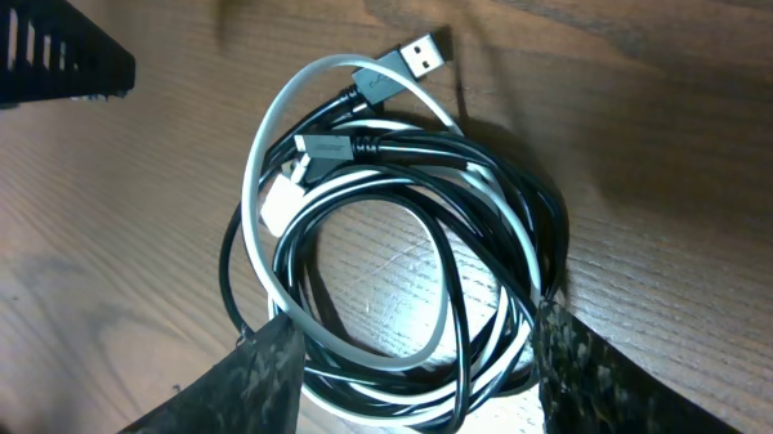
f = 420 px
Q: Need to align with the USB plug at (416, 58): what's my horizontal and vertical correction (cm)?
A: Right by 0.3cm, then up by 5.5cm.
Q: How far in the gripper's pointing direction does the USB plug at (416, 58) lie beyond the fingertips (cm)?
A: 8.8cm.
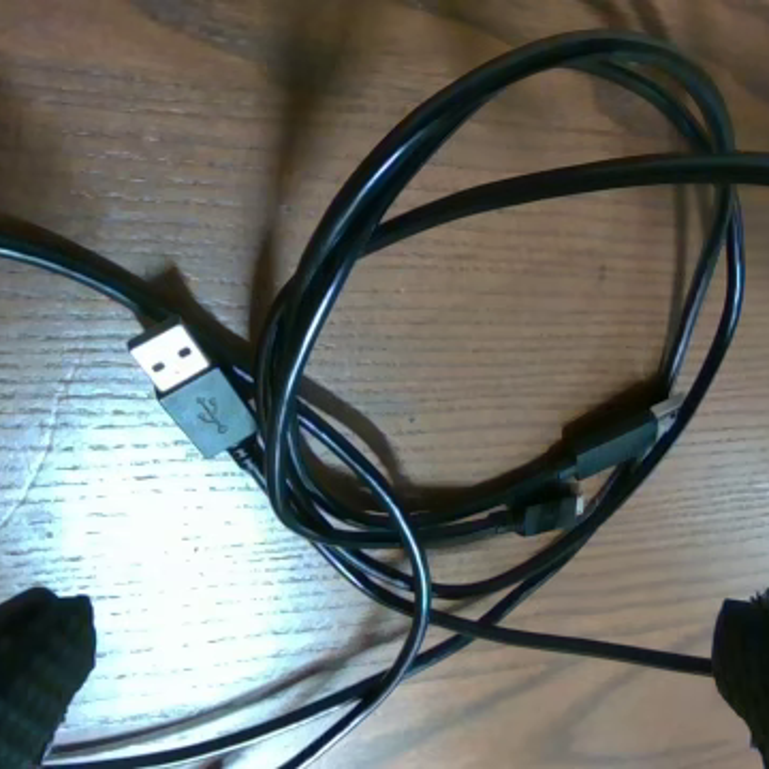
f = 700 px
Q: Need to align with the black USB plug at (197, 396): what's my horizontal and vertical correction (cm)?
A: Left by 4.4cm, then up by 0.5cm.
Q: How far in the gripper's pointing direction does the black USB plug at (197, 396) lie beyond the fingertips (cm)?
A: 6.1cm.
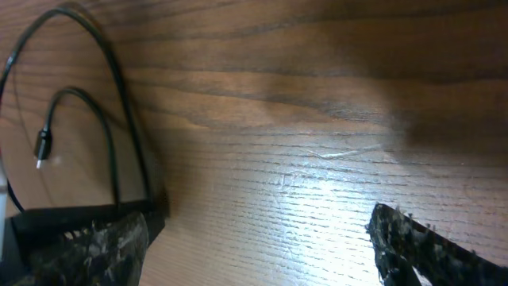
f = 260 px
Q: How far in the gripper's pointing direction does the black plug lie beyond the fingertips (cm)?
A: 16.1cm.
